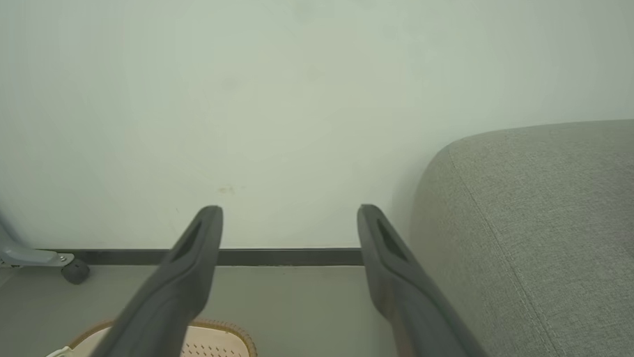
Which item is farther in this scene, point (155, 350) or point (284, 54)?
point (284, 54)

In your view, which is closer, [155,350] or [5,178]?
[155,350]

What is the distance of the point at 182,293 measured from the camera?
0.080 metres

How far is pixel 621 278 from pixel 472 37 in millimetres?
386

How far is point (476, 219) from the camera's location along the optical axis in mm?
358

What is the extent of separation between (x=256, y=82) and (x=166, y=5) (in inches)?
7.03

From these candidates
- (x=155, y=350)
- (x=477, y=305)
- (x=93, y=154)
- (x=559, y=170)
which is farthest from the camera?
(x=93, y=154)

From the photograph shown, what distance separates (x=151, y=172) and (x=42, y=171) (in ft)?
0.891

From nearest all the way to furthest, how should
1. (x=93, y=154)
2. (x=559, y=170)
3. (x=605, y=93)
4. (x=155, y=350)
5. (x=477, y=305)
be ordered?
1. (x=155, y=350)
2. (x=477, y=305)
3. (x=559, y=170)
4. (x=605, y=93)
5. (x=93, y=154)

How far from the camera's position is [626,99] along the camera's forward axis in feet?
1.707

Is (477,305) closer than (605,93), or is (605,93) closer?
(477,305)

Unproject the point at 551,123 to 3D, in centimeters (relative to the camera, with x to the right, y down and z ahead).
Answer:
(37.1, -8.7, 55.3)

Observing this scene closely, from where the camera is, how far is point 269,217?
718 millimetres

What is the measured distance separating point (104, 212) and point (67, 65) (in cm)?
32.8

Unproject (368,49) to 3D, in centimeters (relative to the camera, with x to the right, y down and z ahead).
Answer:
(7.9, -19.6, 53.9)

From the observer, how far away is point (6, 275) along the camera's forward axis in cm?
82.9

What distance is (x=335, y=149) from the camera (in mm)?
627

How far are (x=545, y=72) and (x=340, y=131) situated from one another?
12.54 inches

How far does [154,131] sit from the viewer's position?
2.139 ft

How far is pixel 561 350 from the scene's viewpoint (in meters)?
0.220

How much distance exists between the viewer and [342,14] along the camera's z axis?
1.708 ft

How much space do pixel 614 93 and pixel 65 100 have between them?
3.069 ft

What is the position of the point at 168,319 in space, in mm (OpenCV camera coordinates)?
(-33, 31, 72)
